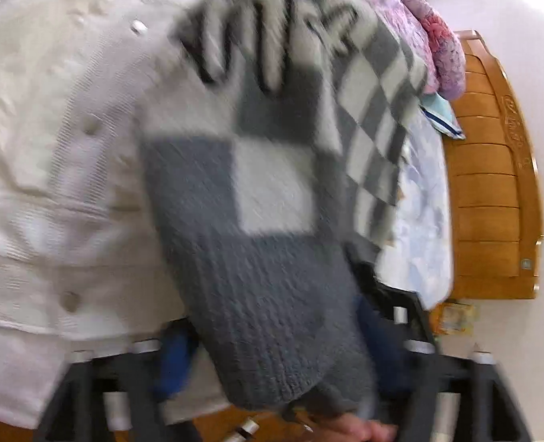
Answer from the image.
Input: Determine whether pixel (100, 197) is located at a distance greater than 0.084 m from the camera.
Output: yes
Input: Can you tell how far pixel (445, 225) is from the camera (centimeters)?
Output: about 92.6 cm
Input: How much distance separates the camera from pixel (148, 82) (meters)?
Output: about 0.177 m
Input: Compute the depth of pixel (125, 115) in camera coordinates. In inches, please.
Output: about 6.5 in
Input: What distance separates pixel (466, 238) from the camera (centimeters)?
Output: about 94.2 cm
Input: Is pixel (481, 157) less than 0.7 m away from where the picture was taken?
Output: no
